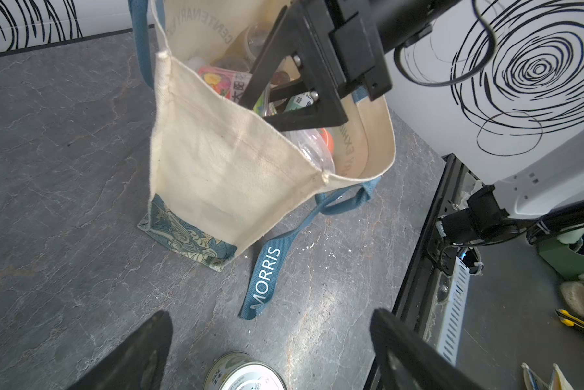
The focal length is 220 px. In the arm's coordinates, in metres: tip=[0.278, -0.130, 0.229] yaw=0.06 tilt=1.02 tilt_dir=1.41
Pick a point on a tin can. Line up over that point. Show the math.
Tin can: pixel (237, 372)
Going straight down, the gripper lands at: (211, 326)
Offset right in the picture ≈ 0.019 m
Offset up in the picture ≈ -0.036 m
Picture right, in the arm's axes = (cos(yaw), sin(yaw)) = (cos(0.06), sin(0.06)) = (0.998, 0.060)
Picture up, in the arm's axes = (-sin(yaw), cos(yaw)) = (-0.060, 0.998)
Move = offset right × picture right + offset up × picture up = 0.019 × (0.998, 0.060) + (-0.036) × (-0.060, 0.998) = (0.021, -0.035) m
Goal = tip + move = (0.278, -0.130) + (0.021, -0.035) = (0.299, -0.165) m
Length of the move = √(0.021² + (-0.035)²) = 0.041 m
Lined up before the move (within 0.02 m)? 0.041 ≥ 0.02, so no
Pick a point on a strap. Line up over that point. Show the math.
Strap: pixel (275, 249)
Going straight down, the gripper lands at: (211, 326)
Offset right in the picture ≈ 0.077 m
Offset up in the picture ≈ 0.093 m
Picture right, in the arm's axes = (cos(yaw), sin(yaw)) = (cos(0.06), sin(0.06)) = (0.998, 0.060)
Picture up, in the arm's axes = (-sin(yaw), cos(yaw)) = (-0.060, 0.998)
Move = offset right × picture right + offset up × picture up = 0.077 × (0.998, 0.060) + 0.093 × (-0.060, 0.998) = (0.071, 0.097) m
Goal = tip + move = (0.278, -0.130) + (0.071, 0.097) = (0.349, -0.033) m
Length of the move = √(0.071² + 0.097²) = 0.120 m
Lined up before the move (within 0.02 m)? 0.120 ≥ 0.02, so no
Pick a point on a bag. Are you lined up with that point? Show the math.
Bag: pixel (232, 176)
Going straight down, the gripper lands at: (211, 326)
Offset right in the picture ≈ -0.018 m (as if seen from straight overhead; perspective puts the point's pixel right of the landing spot)
Offset up in the picture ≈ 0.091 m
Picture right, in the arm's axes = (cos(yaw), sin(yaw)) = (cos(0.06), sin(0.06)) = (0.998, 0.060)
Picture up, in the arm's axes = (-sin(yaw), cos(yaw)) = (-0.060, 0.998)
Move = offset right × picture right + offset up × picture up = -0.018 × (0.998, 0.060) + 0.091 × (-0.060, 0.998) = (-0.023, 0.090) m
Goal = tip + move = (0.278, -0.130) + (-0.023, 0.090) = (0.255, -0.040) m
Length of the move = √((-0.023)² + 0.090²) = 0.093 m
Lined up (within 0.02 m)? 0.093 ≥ 0.02, so no
